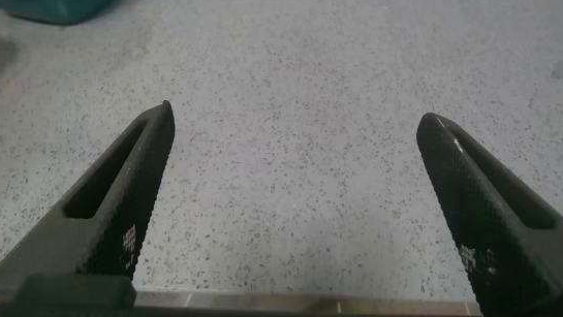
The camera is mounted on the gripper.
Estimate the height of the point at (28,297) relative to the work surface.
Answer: It's 19.0 centimeters up.
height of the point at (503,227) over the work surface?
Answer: It's 18.2 centimeters up.
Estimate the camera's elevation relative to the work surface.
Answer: It's 25.1 centimeters up.
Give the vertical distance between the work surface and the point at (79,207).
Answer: It's 18.0 centimeters up.
